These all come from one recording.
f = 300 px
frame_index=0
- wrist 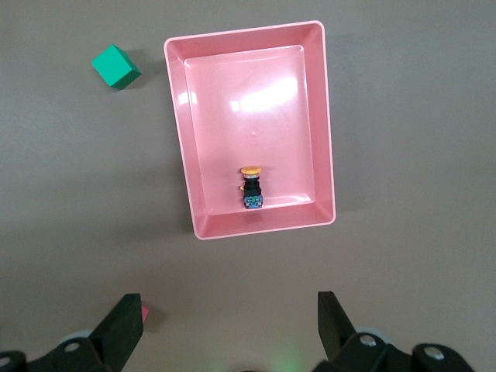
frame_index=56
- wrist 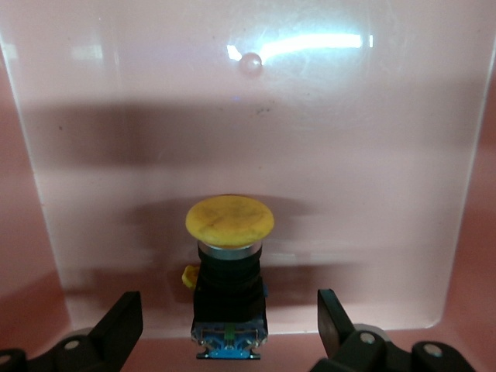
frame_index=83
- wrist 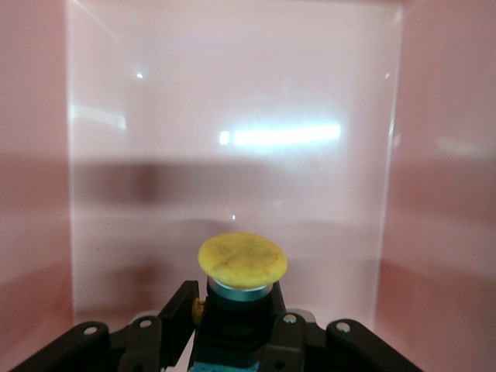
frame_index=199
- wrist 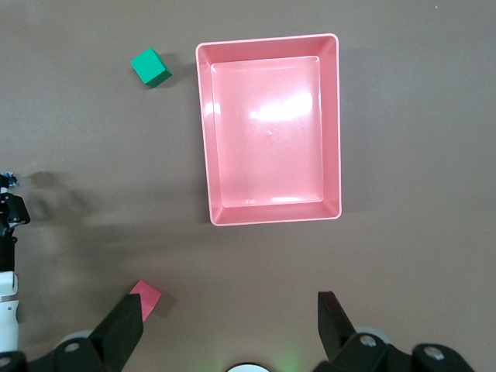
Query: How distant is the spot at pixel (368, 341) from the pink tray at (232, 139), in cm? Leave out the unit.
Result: 54.9
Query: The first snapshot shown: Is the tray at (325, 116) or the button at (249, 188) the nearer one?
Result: tray
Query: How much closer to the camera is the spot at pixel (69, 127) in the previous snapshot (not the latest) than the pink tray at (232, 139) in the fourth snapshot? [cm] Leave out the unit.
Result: 42.8
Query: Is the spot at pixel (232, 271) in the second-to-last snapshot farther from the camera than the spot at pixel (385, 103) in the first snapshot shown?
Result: Nope.
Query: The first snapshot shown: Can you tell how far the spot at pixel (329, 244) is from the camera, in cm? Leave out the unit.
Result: 62.3
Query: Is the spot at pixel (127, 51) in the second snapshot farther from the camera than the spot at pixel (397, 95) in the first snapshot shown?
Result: Nope.
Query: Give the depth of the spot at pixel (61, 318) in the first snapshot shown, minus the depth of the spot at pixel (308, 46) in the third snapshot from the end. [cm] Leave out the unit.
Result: 51.8
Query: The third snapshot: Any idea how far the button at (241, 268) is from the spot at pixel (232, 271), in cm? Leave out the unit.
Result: 0.4
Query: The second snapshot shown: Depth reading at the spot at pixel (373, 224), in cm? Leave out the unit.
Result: 15.4
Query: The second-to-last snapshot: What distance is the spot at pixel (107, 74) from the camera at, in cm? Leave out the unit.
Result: 19.3
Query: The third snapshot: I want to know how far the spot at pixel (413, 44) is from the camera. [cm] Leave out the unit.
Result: 18.0
